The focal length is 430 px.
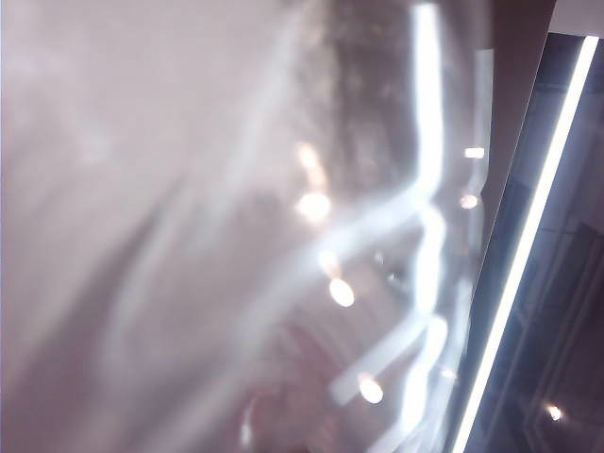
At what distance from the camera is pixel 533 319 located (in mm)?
4249

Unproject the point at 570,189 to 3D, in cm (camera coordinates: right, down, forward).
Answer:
(242.6, -33.2, 397.9)

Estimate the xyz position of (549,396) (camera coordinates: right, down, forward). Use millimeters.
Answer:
(2234, 1584, 3971)

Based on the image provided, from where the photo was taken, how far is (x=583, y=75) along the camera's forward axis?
383.5 cm

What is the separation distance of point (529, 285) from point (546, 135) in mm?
1567

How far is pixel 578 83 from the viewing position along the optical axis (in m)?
3.885

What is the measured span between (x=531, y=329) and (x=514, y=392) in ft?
2.187

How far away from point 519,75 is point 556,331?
4.236 m

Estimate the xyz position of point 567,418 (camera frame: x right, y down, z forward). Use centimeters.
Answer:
(228.3, 169.7, 376.7)

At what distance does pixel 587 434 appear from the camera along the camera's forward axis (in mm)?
3555

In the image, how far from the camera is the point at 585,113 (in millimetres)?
3812

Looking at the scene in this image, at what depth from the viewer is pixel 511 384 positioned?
14.362ft

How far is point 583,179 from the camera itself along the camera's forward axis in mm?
3832

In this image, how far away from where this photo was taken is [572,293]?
388.1cm

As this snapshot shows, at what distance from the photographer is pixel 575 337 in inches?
149.87

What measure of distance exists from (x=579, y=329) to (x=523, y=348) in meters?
0.667
